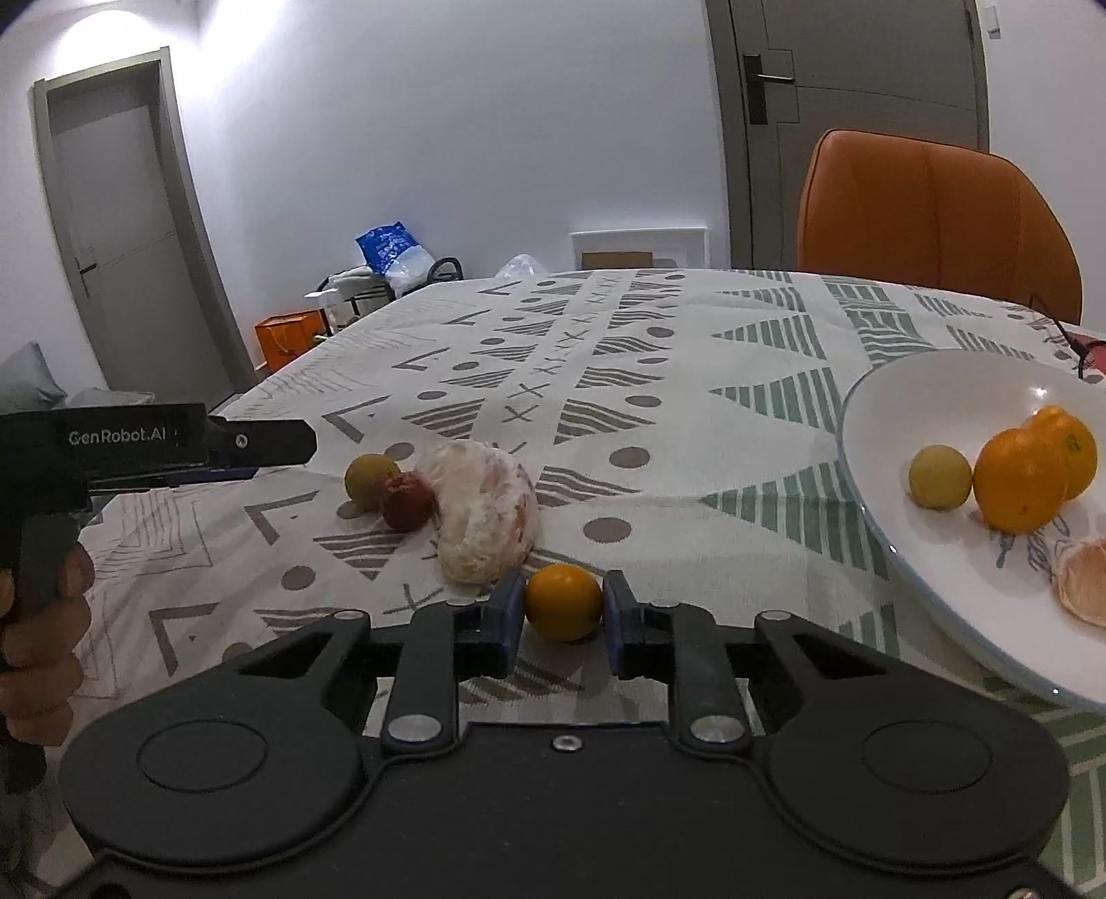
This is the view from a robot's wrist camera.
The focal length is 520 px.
Input: Suppose the right side of the image were blacked out. Would the yellow-green fruit at [370, 478] be hidden?
A: yes
B: no
Output: B
Input: If the small red fruit at [408, 502] were pulled directly toward the yellow fruit at [941, 478], would it move to the left or right in the image?
A: right
B: left
Output: A
Input: With x set to the yellow-green fruit at [370, 478]'s center column, would img[:, x:] contain the small orange at [564, 600]'s center?
A: no
B: yes
Output: B
Input: After trading the spots of the small red fruit at [408, 502] and the yellow fruit at [941, 478], which way would the small red fruit at [408, 502] have moved in the picture, right or left?
A: right
B: left
Output: A
